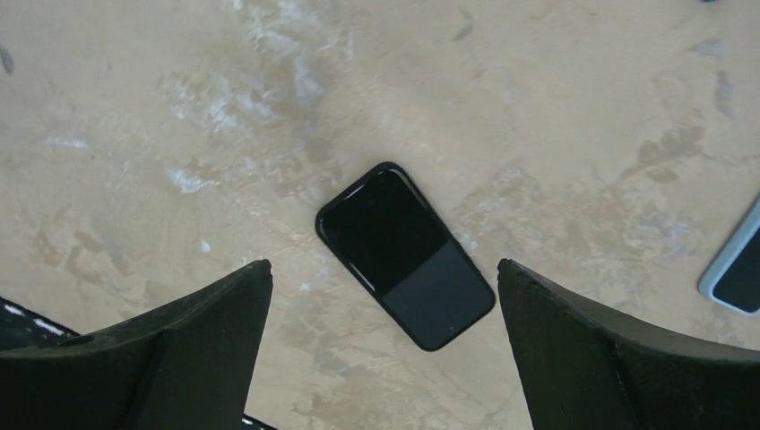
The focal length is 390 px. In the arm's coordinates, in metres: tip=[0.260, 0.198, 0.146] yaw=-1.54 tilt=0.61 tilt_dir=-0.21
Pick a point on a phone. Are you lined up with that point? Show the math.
Phone: pixel (384, 232)
Going straight down, the gripper lands at: (352, 216)
Gap right in the image ≈ 0.023 m
Gap up in the image ≈ -0.013 m
Image right, in the arm's axes = (cos(yaw), sin(yaw)) = (cos(-1.54), sin(-1.54)) = (0.031, -1.000)
Image up, in the arm's axes = (-sin(yaw), cos(yaw)) = (1.000, 0.031)
Move = gap right × image right + gap up × image up = 0.023 × (0.031, -1.000) + (-0.013) × (1.000, 0.031) = (-0.012, -0.023) m
Goal = tip + move = (0.260, 0.198) + (-0.012, -0.023) = (0.248, 0.175) m
Distance to move = √((-0.012)² + (-0.023)²) = 0.026 m
Lined up (within 0.02 m)? 0.026 ≥ 0.02, so no
